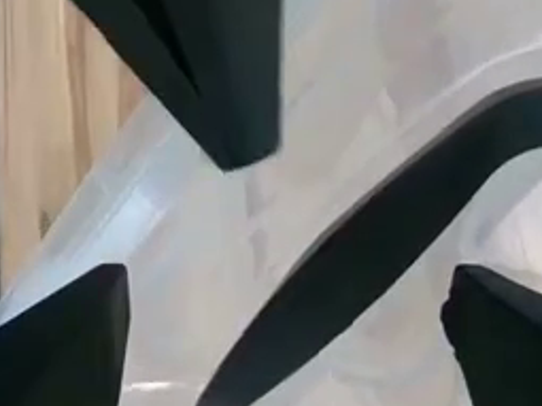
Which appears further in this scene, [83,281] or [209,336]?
[209,336]

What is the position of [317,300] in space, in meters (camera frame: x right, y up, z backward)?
(0.020, -0.043, -0.308)

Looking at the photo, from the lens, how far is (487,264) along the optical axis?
10.41 inches

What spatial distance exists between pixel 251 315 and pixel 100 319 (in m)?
0.25

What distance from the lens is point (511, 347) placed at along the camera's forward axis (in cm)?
9.0

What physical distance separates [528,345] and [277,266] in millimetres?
241

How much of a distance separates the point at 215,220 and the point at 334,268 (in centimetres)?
7.6

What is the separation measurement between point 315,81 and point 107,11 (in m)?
0.21

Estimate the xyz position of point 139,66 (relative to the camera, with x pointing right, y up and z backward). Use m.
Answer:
(-0.023, 0.024, -0.119)

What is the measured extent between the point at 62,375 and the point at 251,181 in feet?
0.88

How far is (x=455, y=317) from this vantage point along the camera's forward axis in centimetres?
10.9

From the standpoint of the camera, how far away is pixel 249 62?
0.12 metres

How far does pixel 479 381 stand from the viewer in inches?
3.88

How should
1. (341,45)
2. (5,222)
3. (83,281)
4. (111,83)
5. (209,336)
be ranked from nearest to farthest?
1. (83,281)
2. (341,45)
3. (209,336)
4. (111,83)
5. (5,222)

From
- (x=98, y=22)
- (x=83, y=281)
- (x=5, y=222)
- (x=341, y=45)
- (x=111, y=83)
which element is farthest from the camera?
(x=5, y=222)

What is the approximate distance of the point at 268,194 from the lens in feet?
1.09

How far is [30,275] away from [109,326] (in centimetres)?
38.3

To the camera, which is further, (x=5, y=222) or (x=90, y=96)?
(x=5, y=222)

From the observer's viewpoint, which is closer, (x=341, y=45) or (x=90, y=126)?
(x=341, y=45)

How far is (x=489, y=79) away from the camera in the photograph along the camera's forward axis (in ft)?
0.89

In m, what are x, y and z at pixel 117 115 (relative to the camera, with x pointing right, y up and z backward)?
(-0.093, 0.053, -0.410)

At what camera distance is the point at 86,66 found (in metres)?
0.43

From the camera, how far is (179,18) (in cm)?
11.4
